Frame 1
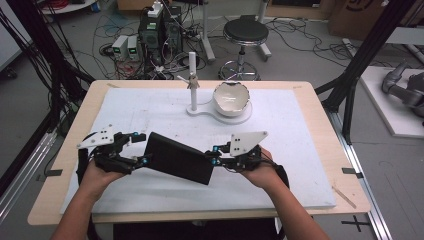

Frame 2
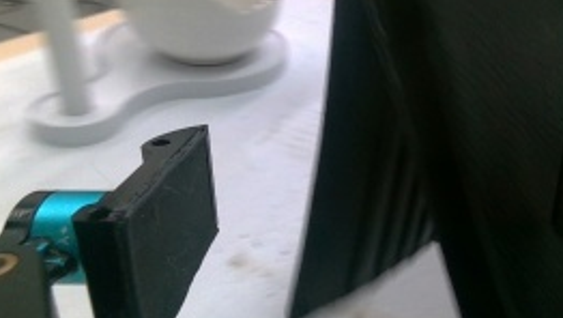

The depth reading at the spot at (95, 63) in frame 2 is 40.7 centimetres.
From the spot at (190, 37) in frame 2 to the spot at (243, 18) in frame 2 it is 4.4 centimetres.
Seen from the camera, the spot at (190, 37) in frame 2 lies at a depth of 37.2 centimetres.
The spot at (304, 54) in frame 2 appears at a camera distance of 48.0 centimetres.
